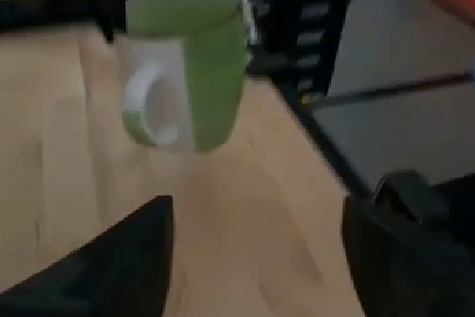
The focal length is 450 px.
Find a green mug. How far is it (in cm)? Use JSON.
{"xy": [181, 65], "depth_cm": 27.1}
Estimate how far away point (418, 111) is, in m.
1.705
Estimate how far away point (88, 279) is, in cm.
6.6
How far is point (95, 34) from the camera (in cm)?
57.6
